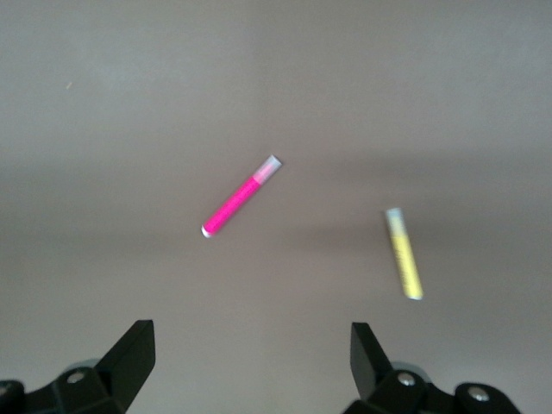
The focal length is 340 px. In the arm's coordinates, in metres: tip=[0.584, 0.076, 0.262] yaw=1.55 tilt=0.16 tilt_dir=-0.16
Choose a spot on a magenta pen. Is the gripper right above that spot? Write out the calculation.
Magenta pen: at (241, 197)
Going straight down, the gripper lands at: (271, 198)
Offset right in the picture: about -0.038 m
Offset up in the picture: about 0.003 m
Picture right, in the arm's axes = (cos(yaw), sin(yaw)) = (cos(1.55), sin(1.55)) = (0.021, 1.000)
Picture up, in the arm's axes = (-sin(yaw), cos(yaw)) = (-1.000, 0.021)
Move = offset right * picture right + offset up * picture up = -0.038 * (0.021, 1.000) + 0.003 * (-1.000, 0.021) = (-0.004, -0.038) m
Target = tip + move = (0.584, 0.076) + (-0.004, -0.038) = (0.580, 0.038) m
Distance to move = sqrt((-0.004)^2 + (-0.038)^2) = 0.038 m
Lined up (within 0.02 m)? 0.038 >= 0.02, so no
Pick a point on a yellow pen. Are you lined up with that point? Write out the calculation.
Yellow pen: at (403, 254)
Going straight down, the gripper lands at: (271, 198)
Offset right in the picture: about 0.172 m
Offset up in the picture: about -0.076 m
Picture right, in the arm's axes = (cos(yaw), sin(yaw)) = (cos(1.55), sin(1.55)) = (0.021, 1.000)
Picture up, in the arm's axes = (-sin(yaw), cos(yaw)) = (-1.000, 0.021)
Move = offset right * picture right + offset up * picture up = 0.172 * (0.021, 1.000) + (-0.076) * (-1.000, 0.021) = (0.080, 0.170) m
Target = tip + move = (0.584, 0.076) + (0.080, 0.170) = (0.664, 0.246) m
Distance to move = sqrt(0.080^2 + 0.170^2) = 0.188 m
Lined up (within 0.02 m)? 0.188 >= 0.02, so no
